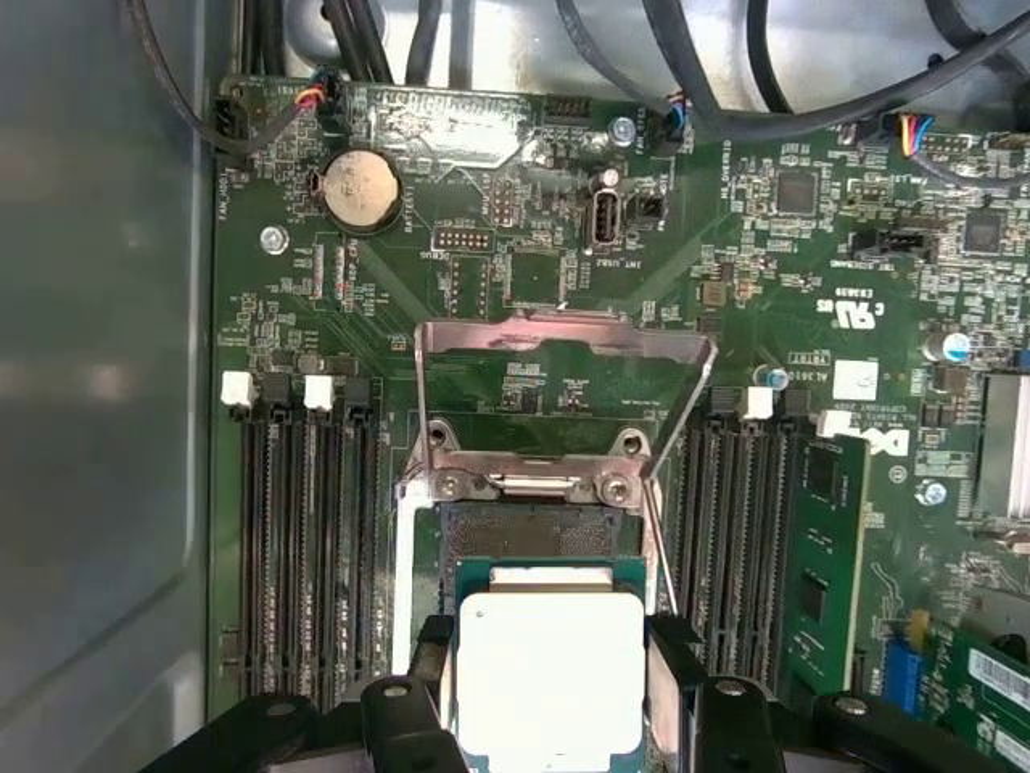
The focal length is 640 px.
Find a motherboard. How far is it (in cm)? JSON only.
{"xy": [848, 285], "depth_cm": 18.7}
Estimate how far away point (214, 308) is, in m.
0.18
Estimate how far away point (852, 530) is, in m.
0.16
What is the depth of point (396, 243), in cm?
17.8
